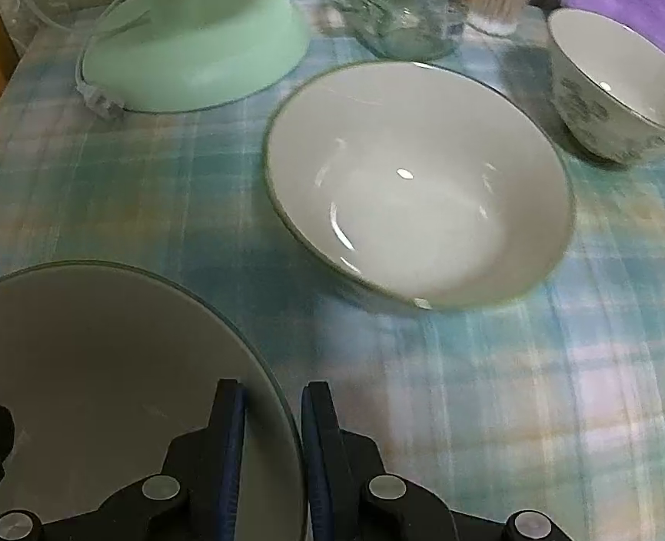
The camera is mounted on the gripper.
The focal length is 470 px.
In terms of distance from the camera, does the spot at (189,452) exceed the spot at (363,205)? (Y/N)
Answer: N.
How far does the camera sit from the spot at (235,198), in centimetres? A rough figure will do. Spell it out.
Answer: Twenty-four centimetres.
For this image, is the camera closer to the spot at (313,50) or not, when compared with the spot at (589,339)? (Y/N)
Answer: N.
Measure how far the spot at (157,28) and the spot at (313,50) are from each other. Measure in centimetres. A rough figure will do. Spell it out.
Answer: Eleven centimetres.
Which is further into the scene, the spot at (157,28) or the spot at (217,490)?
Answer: The spot at (157,28).
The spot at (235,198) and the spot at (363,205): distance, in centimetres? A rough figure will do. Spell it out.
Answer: Seven centimetres.
